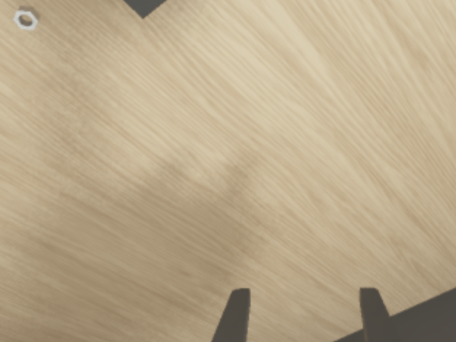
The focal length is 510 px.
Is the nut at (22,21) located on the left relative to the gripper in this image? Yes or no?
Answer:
Yes
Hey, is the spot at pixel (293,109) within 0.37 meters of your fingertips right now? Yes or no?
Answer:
Yes
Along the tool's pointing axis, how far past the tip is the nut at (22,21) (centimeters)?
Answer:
Approximately 21.5 centimeters
